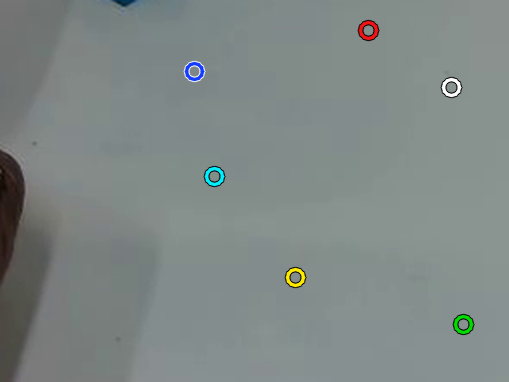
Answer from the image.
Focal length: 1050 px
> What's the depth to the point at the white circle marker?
0.579 m
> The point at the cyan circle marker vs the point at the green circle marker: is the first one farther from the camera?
Yes
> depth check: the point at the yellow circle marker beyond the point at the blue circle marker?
No
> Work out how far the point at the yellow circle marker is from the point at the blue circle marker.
0.161 m
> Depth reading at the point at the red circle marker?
0.618 m
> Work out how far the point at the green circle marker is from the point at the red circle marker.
0.217 m
